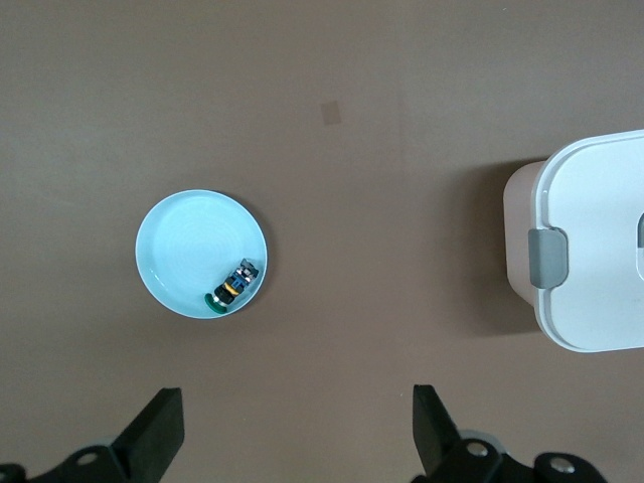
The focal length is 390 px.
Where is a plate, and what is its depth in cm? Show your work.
Pixel: (195, 236)
Edge pixels: (136, 254), (267, 254)
Apparent size = 267 - 136 = 131 px
Actual size ≈ 18.6 cm
Depth = focal length · actual size / apparent size = 390 · 18.6 / 131 = 55.4 cm
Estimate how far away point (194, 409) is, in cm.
60.8
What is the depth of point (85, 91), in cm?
52.8
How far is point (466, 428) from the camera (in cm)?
61.3
